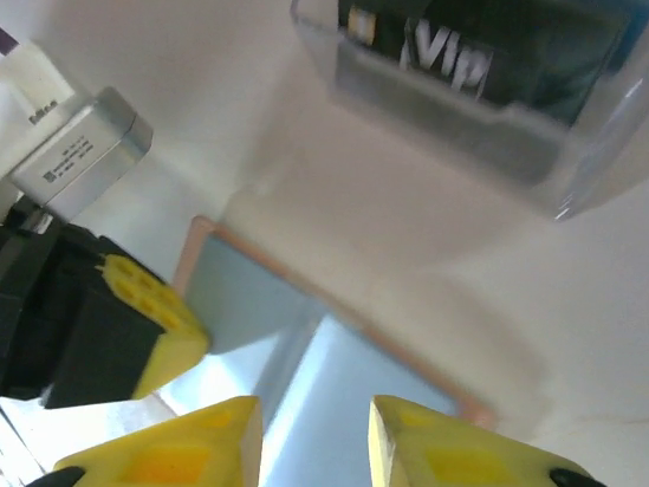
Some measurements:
1. How far from the camera would you say the surface at (465, 12) is? (Unit: cm) Number only.
13.1
2. Depth reading at the surface at (279, 88)? (Unit: cm) Number only.
20.8
3. If you measured from the camera, how much farther would the surface at (323, 278) be than the surface at (118, 102)? (Unit: cm) Number only.
4.0
4. camera to the surface at (132, 271) distance pls
(Unit: cm) Number only.
21.1
